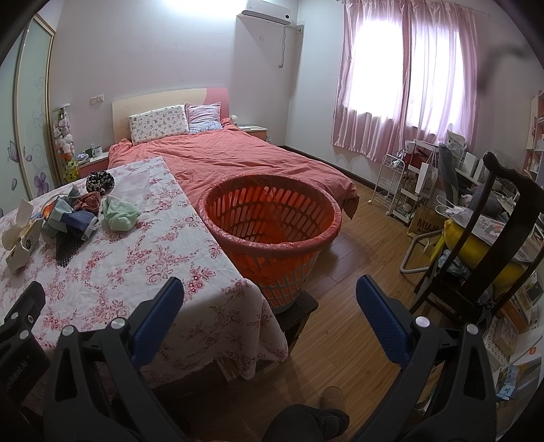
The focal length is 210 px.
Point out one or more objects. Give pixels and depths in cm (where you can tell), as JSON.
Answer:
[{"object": "pink cover", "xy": [245, 159], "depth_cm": 138.9}, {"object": "dark wooden chair", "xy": [482, 245]}]

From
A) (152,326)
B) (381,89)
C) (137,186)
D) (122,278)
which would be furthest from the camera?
(381,89)

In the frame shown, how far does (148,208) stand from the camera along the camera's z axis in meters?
0.337

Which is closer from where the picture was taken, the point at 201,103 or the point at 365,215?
the point at 365,215

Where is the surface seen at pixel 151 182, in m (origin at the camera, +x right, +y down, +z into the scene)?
(-0.282, -0.094, 0.429)

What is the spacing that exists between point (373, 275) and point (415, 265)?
43.1 centimetres

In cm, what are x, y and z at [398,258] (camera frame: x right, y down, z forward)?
(96.5, 27.4, 135.2)

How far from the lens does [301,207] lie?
0.516 meters

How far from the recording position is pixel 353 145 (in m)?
2.370

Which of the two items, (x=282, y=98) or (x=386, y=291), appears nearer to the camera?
(x=386, y=291)

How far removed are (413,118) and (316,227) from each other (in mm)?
2097

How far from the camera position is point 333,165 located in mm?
2796

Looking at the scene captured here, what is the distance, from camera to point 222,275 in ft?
0.763

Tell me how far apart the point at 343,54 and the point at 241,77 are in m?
1.421

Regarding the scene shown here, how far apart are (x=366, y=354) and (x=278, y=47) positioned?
3674mm

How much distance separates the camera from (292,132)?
3.213 meters

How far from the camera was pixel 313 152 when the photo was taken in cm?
302.0

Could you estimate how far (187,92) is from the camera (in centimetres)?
203.3
